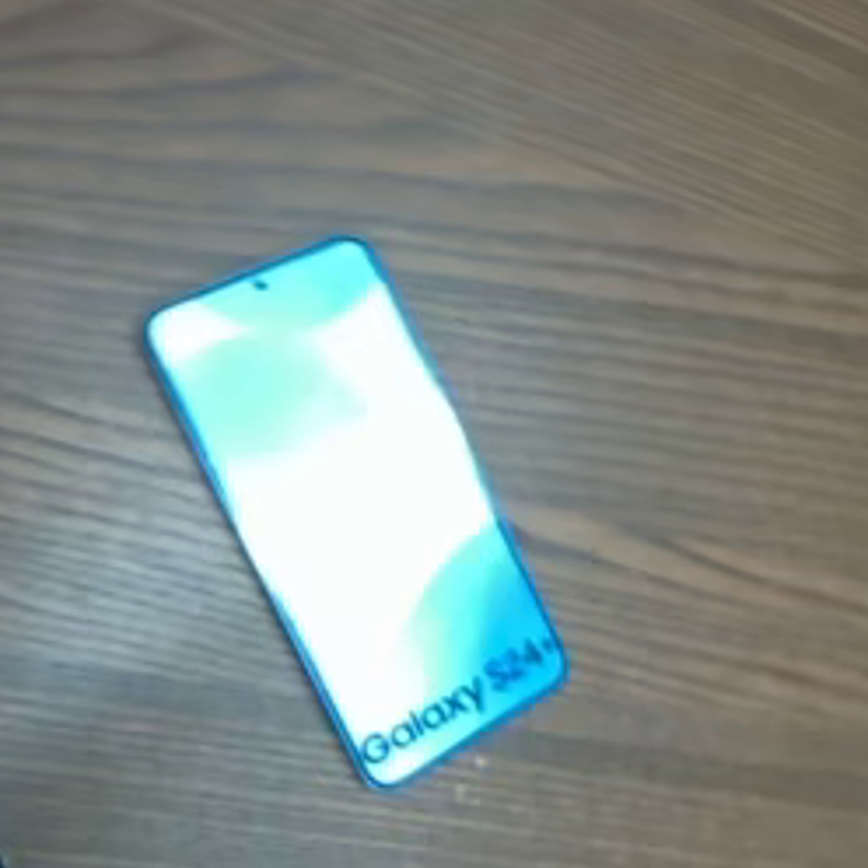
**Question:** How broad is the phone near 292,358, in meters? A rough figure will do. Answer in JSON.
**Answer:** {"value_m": 0.08}

